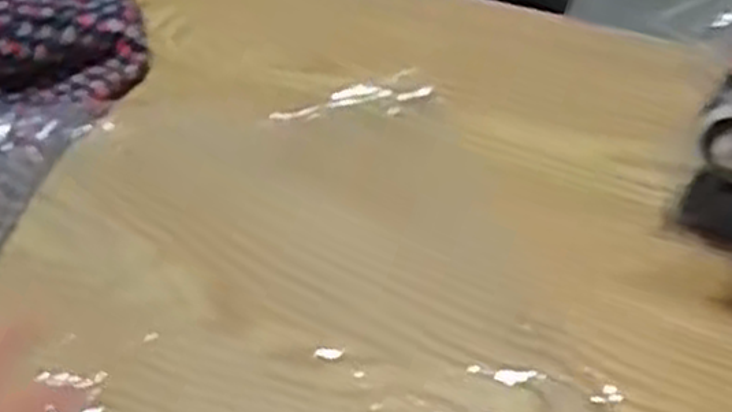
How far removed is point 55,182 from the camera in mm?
575

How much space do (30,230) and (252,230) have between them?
0.119 m

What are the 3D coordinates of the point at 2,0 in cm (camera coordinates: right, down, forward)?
(-21.6, -12.1, 62.3)

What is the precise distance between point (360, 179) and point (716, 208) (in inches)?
7.33

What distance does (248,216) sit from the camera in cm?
56.3

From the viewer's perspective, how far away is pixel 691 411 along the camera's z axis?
0.470 meters

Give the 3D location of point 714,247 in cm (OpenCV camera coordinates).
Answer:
(17.6, 2.2, 54.7)

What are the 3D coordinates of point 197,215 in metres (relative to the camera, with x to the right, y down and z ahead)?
(-0.091, 0.005, 0.561)

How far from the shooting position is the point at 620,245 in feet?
1.815

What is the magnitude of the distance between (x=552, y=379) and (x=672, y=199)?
0.147m

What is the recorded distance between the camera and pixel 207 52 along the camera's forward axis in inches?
27.02

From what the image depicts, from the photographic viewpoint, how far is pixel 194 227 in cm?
55.6

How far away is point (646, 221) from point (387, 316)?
15.4 cm

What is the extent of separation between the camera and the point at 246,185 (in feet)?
1.902

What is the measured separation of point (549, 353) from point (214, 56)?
1.024 ft

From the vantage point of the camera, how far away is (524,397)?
1.545ft

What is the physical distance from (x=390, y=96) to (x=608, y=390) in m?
0.238

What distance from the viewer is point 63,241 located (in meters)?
0.546
